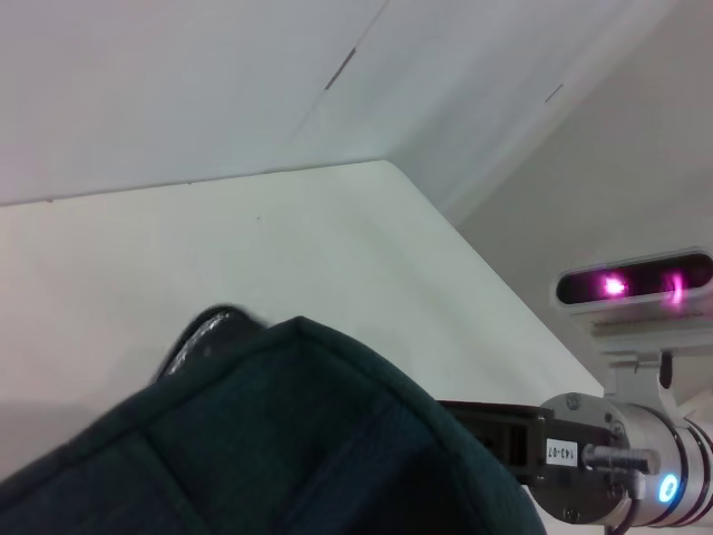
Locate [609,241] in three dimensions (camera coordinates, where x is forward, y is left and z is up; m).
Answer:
(1.441, -0.549, 0.062)

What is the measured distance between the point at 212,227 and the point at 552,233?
1.105m

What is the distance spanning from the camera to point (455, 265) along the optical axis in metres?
0.779

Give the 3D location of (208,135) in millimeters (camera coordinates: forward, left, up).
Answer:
(514, 106, 102)

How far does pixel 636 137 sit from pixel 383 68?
0.927m

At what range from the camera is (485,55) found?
77.7 centimetres

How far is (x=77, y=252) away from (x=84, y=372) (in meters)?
0.091

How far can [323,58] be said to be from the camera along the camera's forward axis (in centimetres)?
53.5

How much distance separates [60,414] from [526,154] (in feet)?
4.112

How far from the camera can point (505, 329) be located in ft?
2.466

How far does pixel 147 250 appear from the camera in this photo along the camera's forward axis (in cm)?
47.9

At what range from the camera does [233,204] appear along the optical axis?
1.902 ft

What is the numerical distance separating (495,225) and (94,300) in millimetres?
1241

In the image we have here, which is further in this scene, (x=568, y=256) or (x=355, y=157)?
(x=568, y=256)

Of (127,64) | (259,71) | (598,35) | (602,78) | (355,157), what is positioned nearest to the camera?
(127,64)

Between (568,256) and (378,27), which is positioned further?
(568,256)

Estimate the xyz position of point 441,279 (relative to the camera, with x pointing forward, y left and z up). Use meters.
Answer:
(0.736, -0.100, -0.010)

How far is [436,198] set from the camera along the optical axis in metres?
1.219

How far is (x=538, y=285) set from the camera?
1.539 meters

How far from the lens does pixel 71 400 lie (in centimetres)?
36.7

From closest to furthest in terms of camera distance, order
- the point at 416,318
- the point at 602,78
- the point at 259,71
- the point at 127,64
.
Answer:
the point at 127,64 → the point at 259,71 → the point at 416,318 → the point at 602,78

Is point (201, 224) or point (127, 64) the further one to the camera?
point (201, 224)

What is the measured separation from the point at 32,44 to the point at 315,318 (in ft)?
0.957
